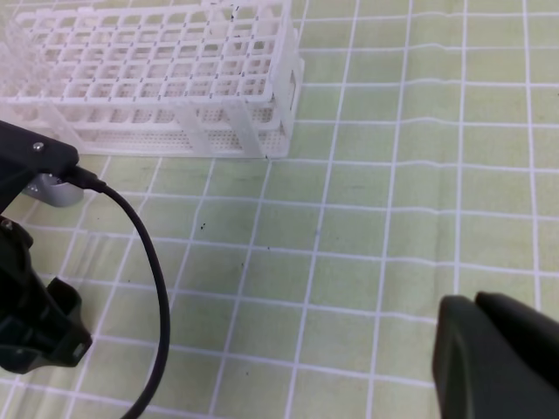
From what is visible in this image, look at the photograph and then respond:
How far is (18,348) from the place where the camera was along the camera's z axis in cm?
29.9

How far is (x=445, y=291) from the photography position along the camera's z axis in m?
0.339

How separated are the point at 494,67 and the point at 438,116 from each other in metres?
0.064

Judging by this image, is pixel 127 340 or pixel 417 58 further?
pixel 417 58

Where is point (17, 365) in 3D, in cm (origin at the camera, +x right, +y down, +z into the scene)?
(-14.7, 8.2, 31.1)

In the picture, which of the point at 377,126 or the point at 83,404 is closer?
the point at 83,404

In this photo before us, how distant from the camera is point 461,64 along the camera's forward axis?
428 mm

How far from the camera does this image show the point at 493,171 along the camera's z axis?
375 mm

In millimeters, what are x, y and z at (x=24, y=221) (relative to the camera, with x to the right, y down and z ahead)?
(-199, -2, 433)

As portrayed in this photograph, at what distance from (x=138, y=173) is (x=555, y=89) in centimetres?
32.8

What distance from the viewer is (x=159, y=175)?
433 mm

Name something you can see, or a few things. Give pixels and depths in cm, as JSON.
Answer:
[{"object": "test tube holder", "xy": [158, 71], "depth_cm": 40.2}]

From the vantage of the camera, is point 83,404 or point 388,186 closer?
point 83,404

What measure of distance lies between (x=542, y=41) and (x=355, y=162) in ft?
0.596

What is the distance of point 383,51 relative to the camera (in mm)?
451

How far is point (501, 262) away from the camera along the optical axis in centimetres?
34.1

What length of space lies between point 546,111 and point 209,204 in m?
0.258

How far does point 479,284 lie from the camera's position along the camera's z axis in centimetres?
33.7
